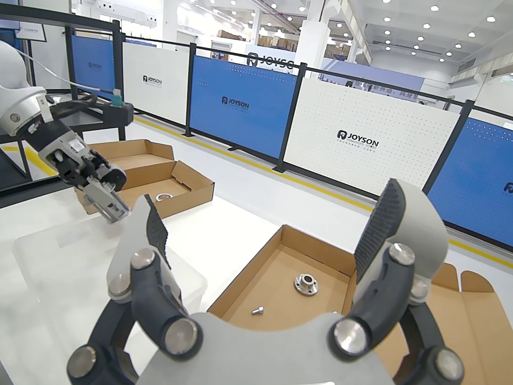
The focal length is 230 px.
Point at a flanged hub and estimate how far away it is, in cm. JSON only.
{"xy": [306, 285], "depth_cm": 47.1}
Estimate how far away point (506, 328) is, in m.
0.320
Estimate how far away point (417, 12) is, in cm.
402.6
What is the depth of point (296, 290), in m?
0.470
